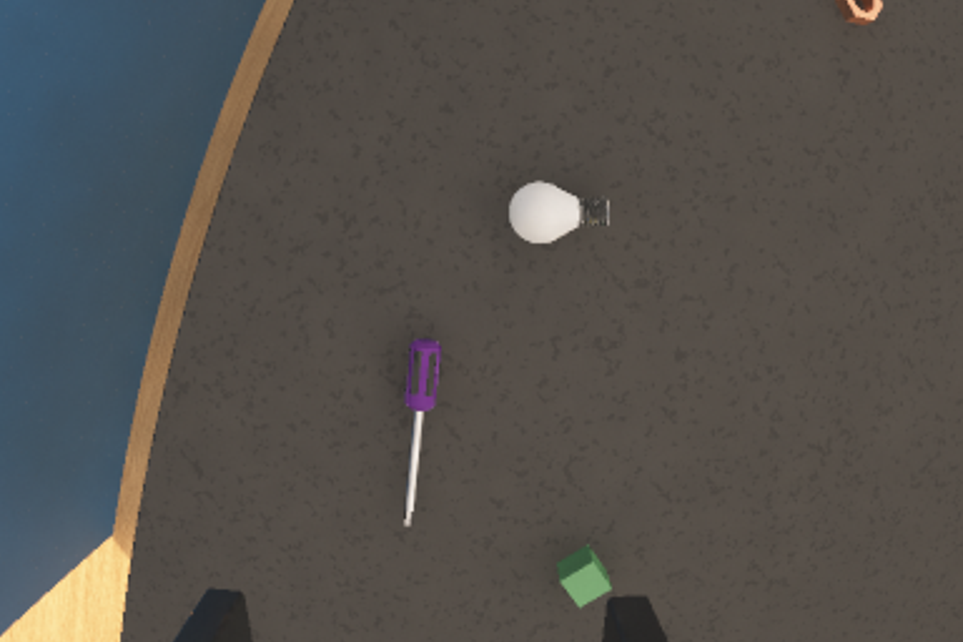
### Looking at the image, does the screwdriver sit to the right of the end effector?
[a] No
[b] Yes
a

### The gripper should point straight at the bulb. How far must it move in each in-plane direction?
[a] right: 5.6 cm, then up: 10.5 cm
[b] left: 5.6 cm, then up: 10.5 cm
[c] right: 5.6 cm, then down: 10.5 cm
[d] left: 5.6 cm, then down: 10.5 cm
a

### fingertips—the nut distance?
[a] 19.7 cm
[b] 42.3 cm
b

### How far do the fingertips need to slide left or right to match up with the block?
[a] right: 8.3 cm
[b] left: 8.3 cm
a

### Please give the horizontal and the vertical move that line up the jaws with pixel 568,154.
[a] right: 6.9 cm, then down: 14.0 cm
[b] right: 6.9 cm, then up: 14.0 cm
[c] left: 6.9 cm, then up: 14.0 cm
[d] left: 6.9 cm, then down: 14.0 cm
b

### If we only count the gripper's forward direction, how far is the bulb from the fingertips?
[a] 36.8 cm
[b] 7.4 cm
[c] 21.6 cm
[d] 12.7 cm
c

